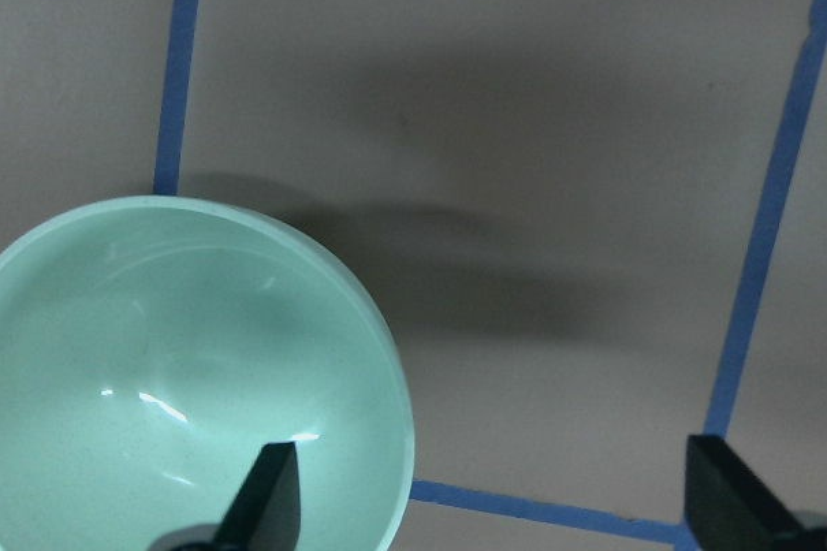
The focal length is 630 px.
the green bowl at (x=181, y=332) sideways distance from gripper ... Left 11.4 cm
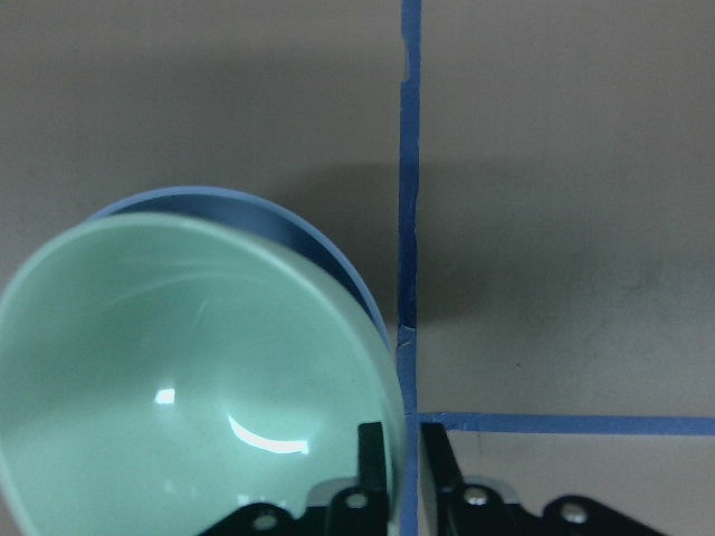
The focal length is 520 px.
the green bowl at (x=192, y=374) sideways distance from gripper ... Left 8.8 cm
